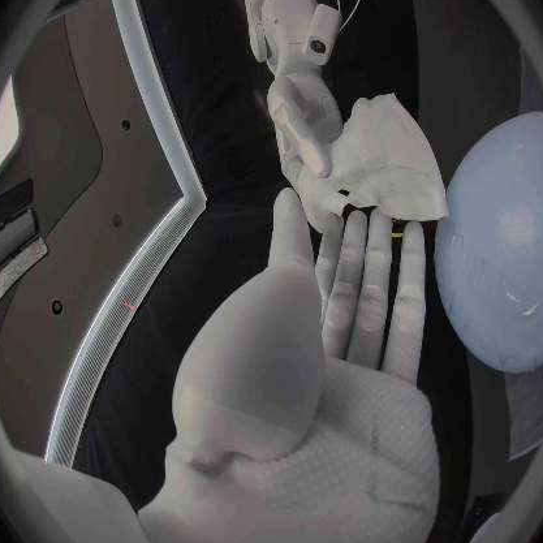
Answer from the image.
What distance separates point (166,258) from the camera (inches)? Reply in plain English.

The depth of point (166,258) is 48 inches.

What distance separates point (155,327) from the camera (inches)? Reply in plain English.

The depth of point (155,327) is 35 inches.

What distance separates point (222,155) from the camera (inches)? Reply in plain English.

The depth of point (222,155) is 47 inches.

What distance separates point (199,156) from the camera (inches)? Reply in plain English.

The depth of point (199,156) is 51 inches.

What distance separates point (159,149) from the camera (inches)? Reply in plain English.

The depth of point (159,149) is 42 inches.

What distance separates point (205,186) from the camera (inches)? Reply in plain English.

The depth of point (205,186) is 58 inches.

